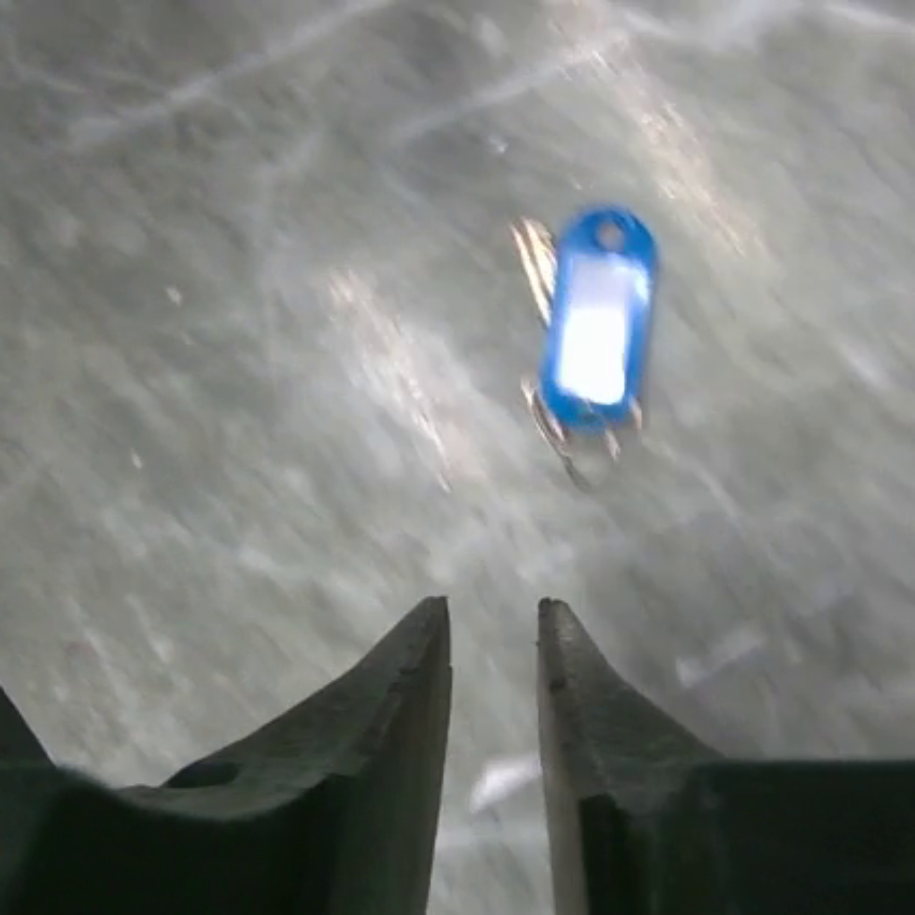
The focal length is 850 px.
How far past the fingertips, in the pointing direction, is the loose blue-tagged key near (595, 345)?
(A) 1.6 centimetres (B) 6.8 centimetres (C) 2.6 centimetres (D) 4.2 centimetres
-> B
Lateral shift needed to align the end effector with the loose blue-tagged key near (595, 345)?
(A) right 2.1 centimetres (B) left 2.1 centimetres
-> A
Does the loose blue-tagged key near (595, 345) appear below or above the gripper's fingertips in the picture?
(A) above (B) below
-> A
